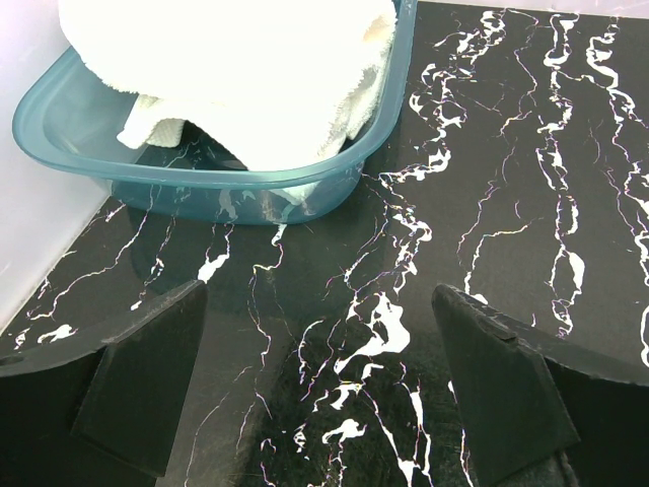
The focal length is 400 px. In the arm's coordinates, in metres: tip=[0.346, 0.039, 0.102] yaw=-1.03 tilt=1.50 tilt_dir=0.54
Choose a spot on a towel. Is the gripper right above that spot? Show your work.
Towel: at (280, 78)
Going straight down, the gripper lands at: (332, 378)
Error right in the image ≈ -0.027 m
Error up in the image ≈ 0.157 m
Image right, in the arm's axes = (cos(yaw), sin(yaw)) = (cos(-1.03), sin(-1.03)) = (0.515, -0.857)
Image up, in the arm's axes = (-sin(yaw), cos(yaw)) = (0.857, 0.515)
Move = error right × image right + error up × image up = -0.027 × (0.515, -0.857) + 0.157 × (0.857, 0.515) = (0.121, 0.104) m
Goal = tip + move = (0.346, 0.039) + (0.121, 0.104) = (0.467, 0.143) m
Length of the move = √(0.121² + 0.104²) = 0.160 m
Lined up (within 0.02 m)? 0.160 ≥ 0.02, so no
